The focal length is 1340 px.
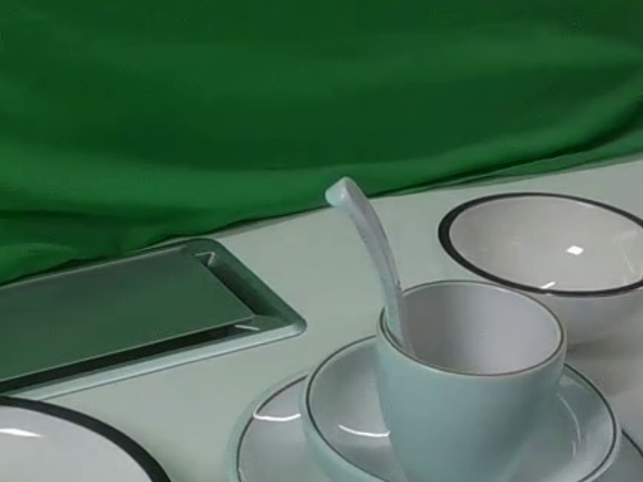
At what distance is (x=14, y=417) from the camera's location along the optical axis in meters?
0.591

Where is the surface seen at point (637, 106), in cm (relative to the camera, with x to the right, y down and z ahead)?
(21.2, -8.9, 94.7)

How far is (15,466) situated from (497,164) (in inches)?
16.86

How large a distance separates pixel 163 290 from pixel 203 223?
0.074 meters

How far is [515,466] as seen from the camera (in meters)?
0.561

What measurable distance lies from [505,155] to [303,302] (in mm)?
221

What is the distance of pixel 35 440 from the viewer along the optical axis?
586 millimetres

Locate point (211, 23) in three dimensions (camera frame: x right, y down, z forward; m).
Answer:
(-0.061, -0.120, 0.750)

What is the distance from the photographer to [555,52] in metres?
0.889

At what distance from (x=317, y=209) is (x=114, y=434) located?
0.292 meters

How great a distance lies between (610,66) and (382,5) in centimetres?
19.3

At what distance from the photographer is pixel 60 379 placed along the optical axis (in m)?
0.651

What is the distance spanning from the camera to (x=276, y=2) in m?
0.767

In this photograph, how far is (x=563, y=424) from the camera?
0.573m

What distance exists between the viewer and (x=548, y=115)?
2.993ft

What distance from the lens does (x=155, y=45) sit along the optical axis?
73.8 centimetres

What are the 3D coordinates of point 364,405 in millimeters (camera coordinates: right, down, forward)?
(19, 74, 604)

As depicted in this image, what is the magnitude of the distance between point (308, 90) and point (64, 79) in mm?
154
